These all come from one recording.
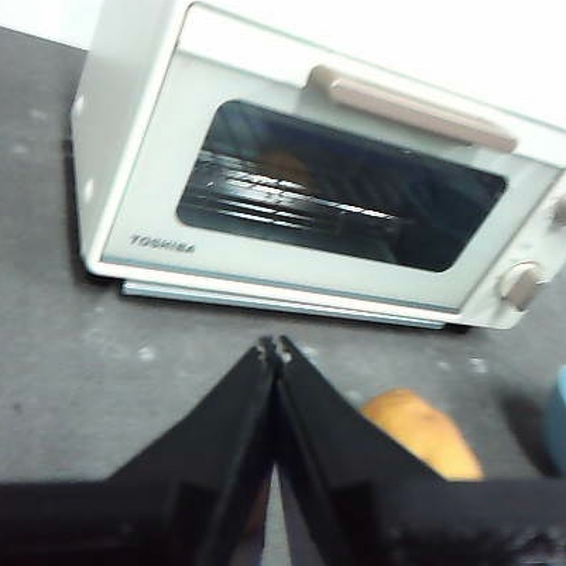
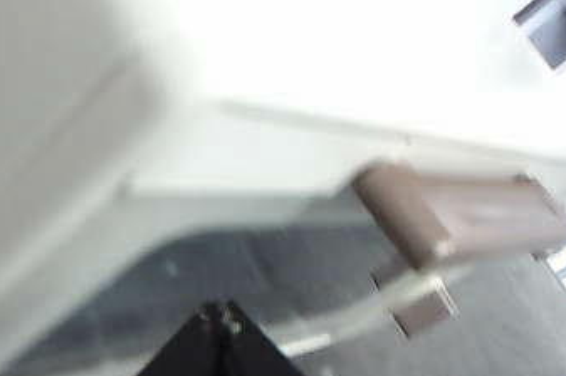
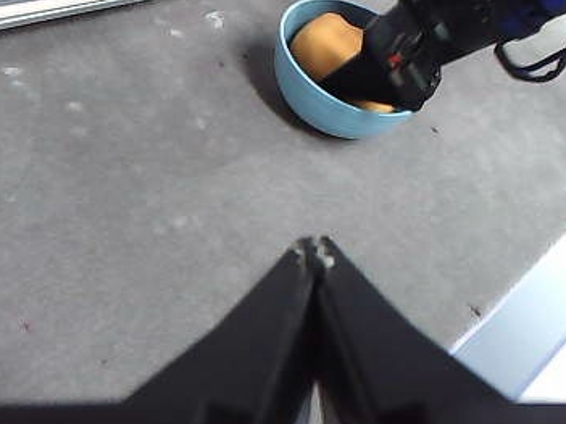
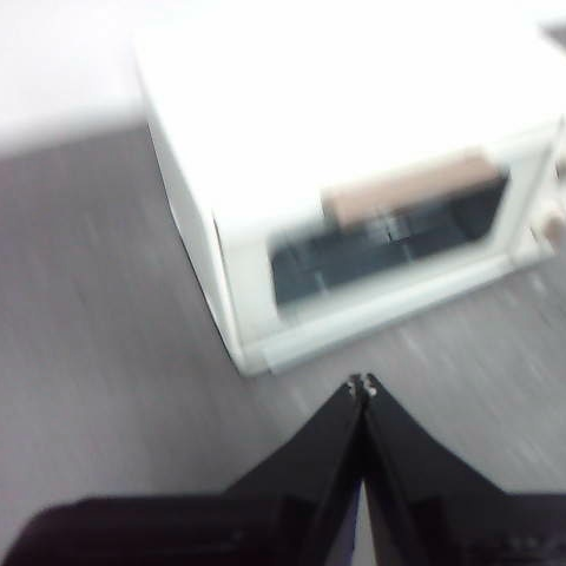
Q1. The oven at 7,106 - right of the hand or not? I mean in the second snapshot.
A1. No.

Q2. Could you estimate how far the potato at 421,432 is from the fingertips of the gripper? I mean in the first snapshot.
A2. About 25.5 cm.

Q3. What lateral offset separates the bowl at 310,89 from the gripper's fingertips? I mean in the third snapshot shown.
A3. 0.3 cm left.

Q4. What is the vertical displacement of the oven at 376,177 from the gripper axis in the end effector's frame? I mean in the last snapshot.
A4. 0.9 cm up.

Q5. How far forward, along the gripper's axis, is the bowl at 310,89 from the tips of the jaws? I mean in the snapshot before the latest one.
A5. About 36.3 cm.

